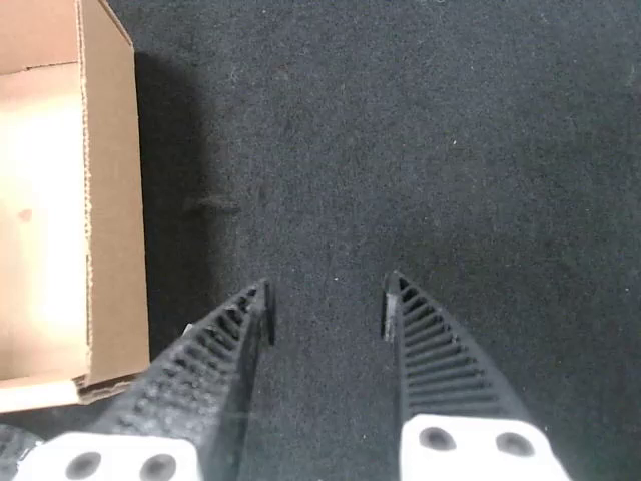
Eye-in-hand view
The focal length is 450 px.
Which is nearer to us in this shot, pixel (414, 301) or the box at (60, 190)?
pixel (414, 301)
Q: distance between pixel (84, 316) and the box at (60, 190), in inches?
approximately 2 in
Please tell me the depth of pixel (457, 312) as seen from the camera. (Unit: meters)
approximately 0.18 m
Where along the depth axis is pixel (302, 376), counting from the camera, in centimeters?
approximately 18 cm
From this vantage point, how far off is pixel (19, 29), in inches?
approximately 7 in
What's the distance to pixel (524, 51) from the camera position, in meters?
approximately 0.20 m
